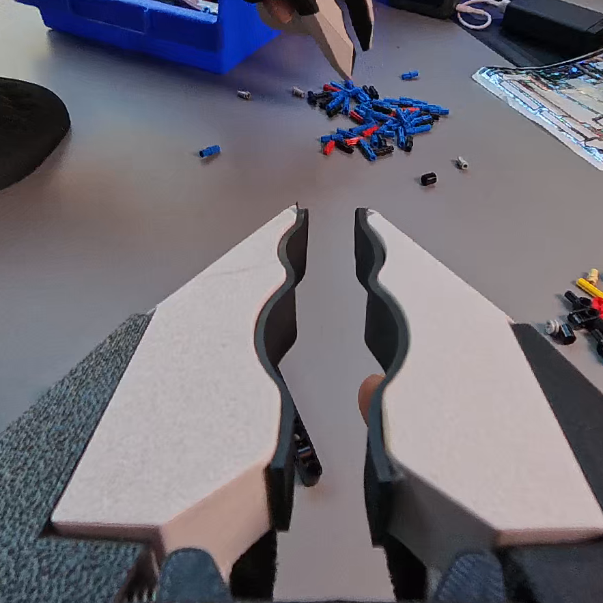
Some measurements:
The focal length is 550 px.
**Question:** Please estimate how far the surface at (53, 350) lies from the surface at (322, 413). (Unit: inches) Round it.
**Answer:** 5

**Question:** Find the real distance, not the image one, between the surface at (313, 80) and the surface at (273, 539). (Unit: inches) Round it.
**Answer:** 15

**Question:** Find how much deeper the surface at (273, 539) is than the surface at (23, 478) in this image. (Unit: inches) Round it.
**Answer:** 5

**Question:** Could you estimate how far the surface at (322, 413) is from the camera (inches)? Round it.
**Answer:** 10

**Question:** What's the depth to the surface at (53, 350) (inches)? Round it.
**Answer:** 10

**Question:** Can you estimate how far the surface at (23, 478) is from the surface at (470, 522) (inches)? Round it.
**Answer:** 2

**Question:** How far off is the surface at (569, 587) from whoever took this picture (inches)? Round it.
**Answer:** 2

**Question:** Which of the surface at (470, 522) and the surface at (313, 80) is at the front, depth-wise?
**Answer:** surface at (470, 522)

